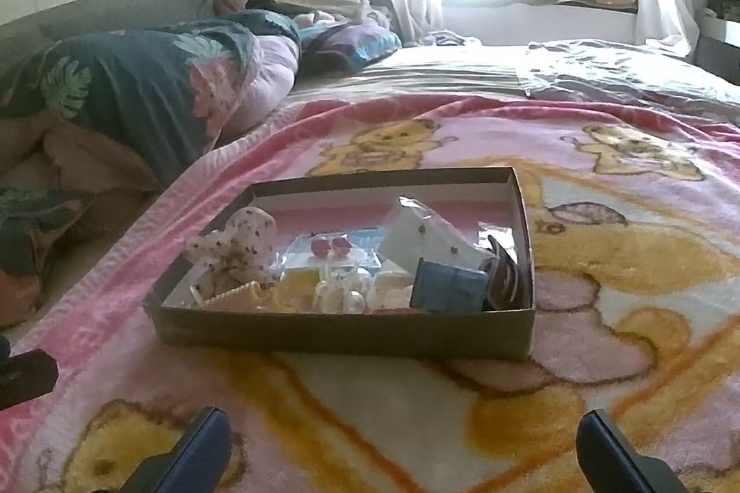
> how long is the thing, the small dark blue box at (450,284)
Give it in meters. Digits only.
0.045
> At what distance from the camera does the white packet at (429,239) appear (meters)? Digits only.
0.279
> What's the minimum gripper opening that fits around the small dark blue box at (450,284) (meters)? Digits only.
0.028
